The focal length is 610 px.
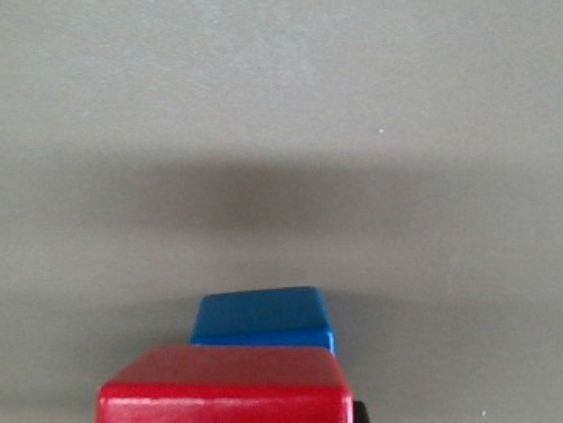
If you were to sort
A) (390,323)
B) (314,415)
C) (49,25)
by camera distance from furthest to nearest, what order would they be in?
(390,323)
(49,25)
(314,415)

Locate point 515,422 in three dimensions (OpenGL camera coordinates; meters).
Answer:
(0.104, -0.093, -0.266)

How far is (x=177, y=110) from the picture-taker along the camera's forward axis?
23.6 centimetres

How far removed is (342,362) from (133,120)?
132mm

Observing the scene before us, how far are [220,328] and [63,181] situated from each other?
3.45 inches

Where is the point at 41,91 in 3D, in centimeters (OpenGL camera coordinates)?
(-9.3, 4.6, -23.2)

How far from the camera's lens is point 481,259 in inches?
9.92

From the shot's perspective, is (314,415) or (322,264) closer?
(314,415)

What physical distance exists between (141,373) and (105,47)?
0.145m

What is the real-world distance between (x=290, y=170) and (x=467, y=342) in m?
0.106

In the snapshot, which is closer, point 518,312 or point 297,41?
point 297,41

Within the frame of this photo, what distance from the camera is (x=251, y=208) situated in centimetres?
24.4

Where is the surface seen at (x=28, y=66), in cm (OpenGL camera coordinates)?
(-9.7, 5.6, -23.0)

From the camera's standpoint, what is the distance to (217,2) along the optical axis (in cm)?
23.0

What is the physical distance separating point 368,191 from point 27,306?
5.81 inches

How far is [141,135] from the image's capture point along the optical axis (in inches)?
9.32

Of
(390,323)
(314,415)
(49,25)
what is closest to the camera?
(314,415)

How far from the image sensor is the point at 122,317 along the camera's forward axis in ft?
0.818

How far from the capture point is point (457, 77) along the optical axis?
0.782ft

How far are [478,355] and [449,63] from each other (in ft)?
0.405

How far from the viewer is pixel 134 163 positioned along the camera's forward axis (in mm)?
239

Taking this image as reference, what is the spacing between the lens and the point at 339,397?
4.72 inches

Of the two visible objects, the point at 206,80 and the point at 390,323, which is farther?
the point at 390,323
